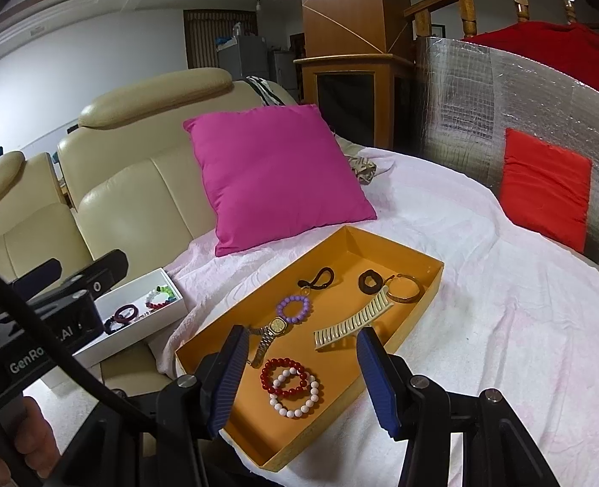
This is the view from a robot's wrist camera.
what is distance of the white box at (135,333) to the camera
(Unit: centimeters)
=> approx. 35.9 cm
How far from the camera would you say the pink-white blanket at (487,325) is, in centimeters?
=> approx. 32.9 cm
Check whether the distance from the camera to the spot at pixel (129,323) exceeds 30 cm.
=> yes
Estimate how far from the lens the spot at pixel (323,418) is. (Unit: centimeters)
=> approx. 21.8 cm
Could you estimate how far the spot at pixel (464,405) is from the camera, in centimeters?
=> approx. 6.2 cm
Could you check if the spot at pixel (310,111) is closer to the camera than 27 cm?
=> no
